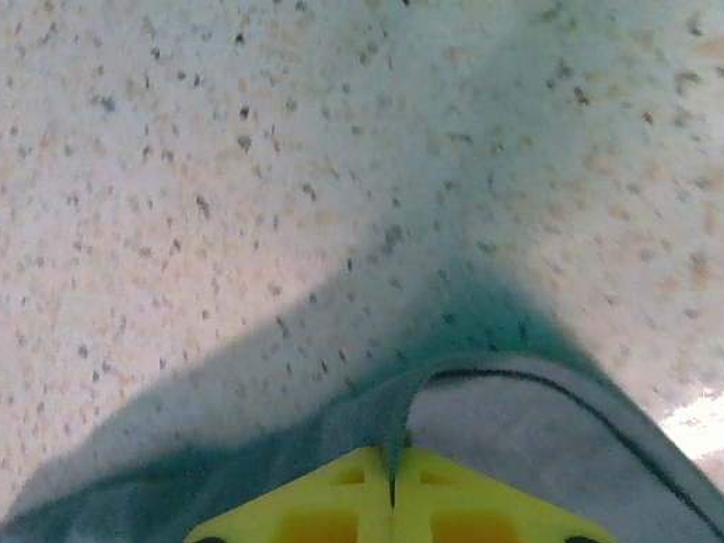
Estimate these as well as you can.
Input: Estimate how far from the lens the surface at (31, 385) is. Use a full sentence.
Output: The range from the camera to the surface at (31, 385) is 18.5 centimeters.
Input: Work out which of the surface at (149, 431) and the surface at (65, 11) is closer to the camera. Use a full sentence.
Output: Of the surface at (149, 431) and the surface at (65, 11), nearest the camera position is the surface at (65, 11).
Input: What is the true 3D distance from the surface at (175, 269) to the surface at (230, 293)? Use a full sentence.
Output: The surface at (175, 269) and the surface at (230, 293) are 1.6 centimeters apart.
